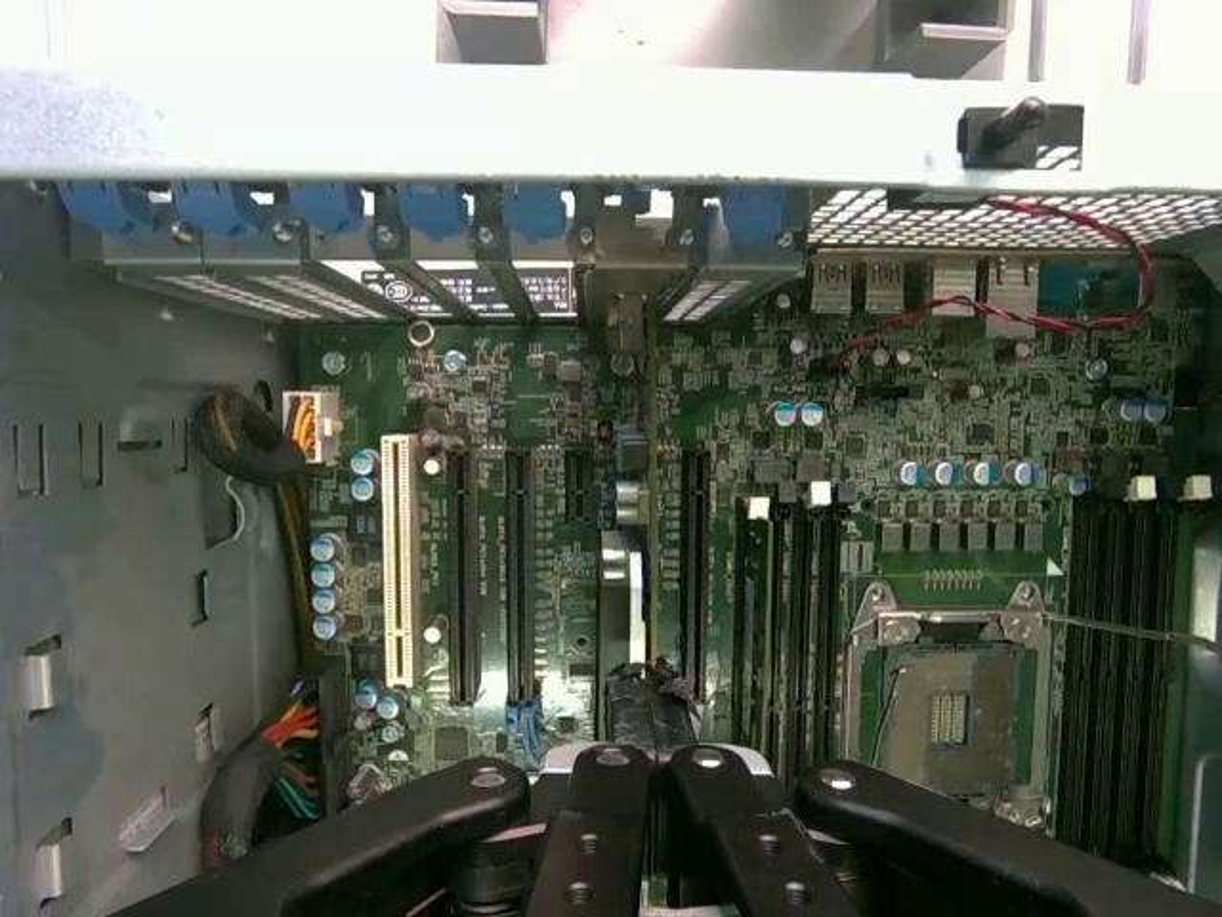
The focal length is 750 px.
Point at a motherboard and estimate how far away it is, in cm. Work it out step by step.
Location: (778, 507)
Edges: (313, 549), (1160, 545)
Size in pixels = √((1160 − 313)² + (549 − 545)²) = 847 px
Physical size ≈ 30.3 cm
Distance from the camera = focal length × physical size / size in pixels = 750 × 30.3 / 847 = 26.8 cm
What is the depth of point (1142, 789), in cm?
27.9
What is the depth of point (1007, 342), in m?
0.266
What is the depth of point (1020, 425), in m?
0.269
